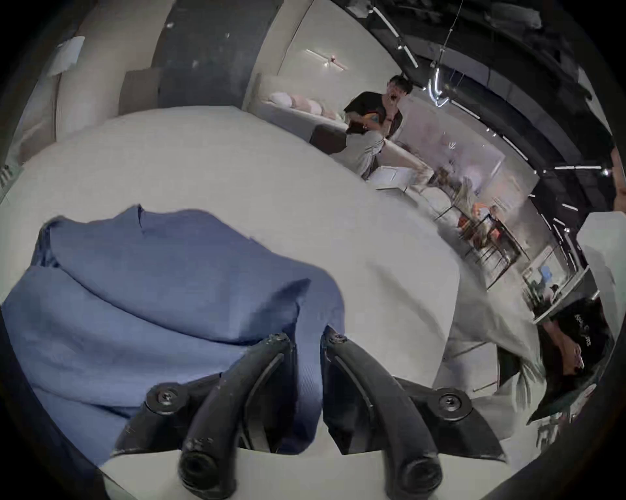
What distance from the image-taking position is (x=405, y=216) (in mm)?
475

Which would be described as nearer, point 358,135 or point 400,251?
point 400,251

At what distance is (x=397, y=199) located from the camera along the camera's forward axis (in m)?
2.490

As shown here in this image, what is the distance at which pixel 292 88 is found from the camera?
2.141 metres

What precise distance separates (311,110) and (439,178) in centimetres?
519.4

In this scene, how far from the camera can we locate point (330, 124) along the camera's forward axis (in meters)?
1.626

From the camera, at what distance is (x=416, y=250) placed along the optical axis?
1.187ft

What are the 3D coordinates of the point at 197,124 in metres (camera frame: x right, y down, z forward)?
(-0.408, -0.442, 0.468)

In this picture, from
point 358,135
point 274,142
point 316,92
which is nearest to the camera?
point 274,142

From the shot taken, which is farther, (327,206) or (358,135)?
(358,135)

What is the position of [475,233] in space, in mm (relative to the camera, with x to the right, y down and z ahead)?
(2892, -296, 2477)

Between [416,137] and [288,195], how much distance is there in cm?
687.5

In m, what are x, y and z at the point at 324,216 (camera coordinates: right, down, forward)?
(0.019, -0.055, 0.304)

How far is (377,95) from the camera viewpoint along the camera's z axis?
1163mm

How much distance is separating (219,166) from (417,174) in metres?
3.076

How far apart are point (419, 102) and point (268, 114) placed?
17.257ft

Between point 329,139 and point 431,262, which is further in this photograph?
point 329,139

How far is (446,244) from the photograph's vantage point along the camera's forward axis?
2.123 meters

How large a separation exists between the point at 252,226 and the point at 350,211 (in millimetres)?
204

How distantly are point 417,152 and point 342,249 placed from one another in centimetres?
705.1

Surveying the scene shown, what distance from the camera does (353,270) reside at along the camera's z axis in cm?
23.9

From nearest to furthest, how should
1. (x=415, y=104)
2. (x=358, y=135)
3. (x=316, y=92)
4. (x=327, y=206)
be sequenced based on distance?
(x=327, y=206) → (x=358, y=135) → (x=316, y=92) → (x=415, y=104)

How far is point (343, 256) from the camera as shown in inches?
9.88
